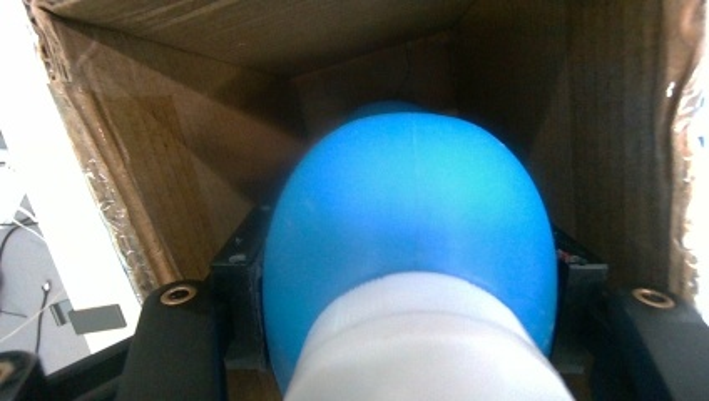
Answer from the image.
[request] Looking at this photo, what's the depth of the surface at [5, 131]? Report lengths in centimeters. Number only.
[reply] 26.3
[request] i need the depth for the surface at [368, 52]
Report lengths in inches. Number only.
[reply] 8.6
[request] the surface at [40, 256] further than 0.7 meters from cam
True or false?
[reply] true
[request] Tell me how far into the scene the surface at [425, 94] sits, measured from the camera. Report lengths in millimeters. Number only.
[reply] 232
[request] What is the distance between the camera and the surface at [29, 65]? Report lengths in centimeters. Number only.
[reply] 25.1
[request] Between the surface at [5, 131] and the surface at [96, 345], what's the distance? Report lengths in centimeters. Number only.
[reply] 18.2
